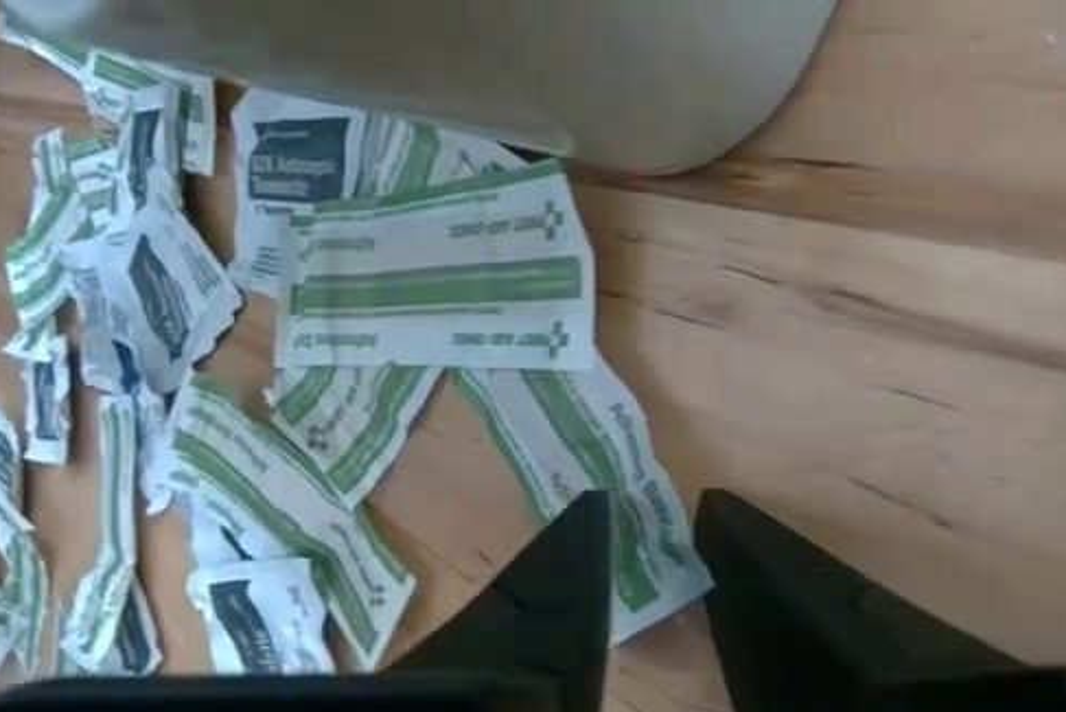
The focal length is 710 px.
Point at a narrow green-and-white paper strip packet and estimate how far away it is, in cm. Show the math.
Position in the image: (568, 423)
Edges: (535, 373), (675, 610)
Size in pixels = √((675 - 535)² + (610 - 373)²) = 275 px
Real size ≈ 4.7 cm
Depth = focal length · real size / size in pixels = 710 · 4.7 / 275 = 12.1 cm
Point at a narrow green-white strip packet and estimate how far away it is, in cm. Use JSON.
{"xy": [237, 463], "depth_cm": 17.8}
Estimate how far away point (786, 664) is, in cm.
7.1
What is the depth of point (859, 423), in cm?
9.8
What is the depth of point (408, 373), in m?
0.15
